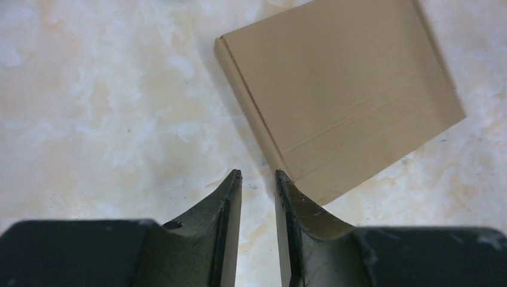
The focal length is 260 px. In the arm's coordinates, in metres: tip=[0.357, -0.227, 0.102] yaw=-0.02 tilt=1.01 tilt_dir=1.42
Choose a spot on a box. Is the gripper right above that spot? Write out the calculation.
Box: at (335, 68)
Spot straight below the gripper: (237, 176)
Error right in the picture ≈ 0.078 m
Error up in the picture ≈ 0.094 m
Picture right, in the arm's axes = (cos(yaw), sin(yaw)) = (cos(-0.02), sin(-0.02)) = (1.000, -0.020)
Picture up, in the arm's axes = (-sin(yaw), cos(yaw)) = (0.020, 1.000)
Move = error right * picture right + error up * picture up = 0.078 * (1.000, -0.020) + 0.094 * (0.020, 1.000) = (0.080, 0.092) m
Goal = tip + move = (0.357, -0.227) + (0.080, 0.092) = (0.437, -0.135) m
Length of the move = sqrt(0.080^2 + 0.092^2) = 0.122 m
Lined up (within 0.02 m)? 0.122 >= 0.02, so no
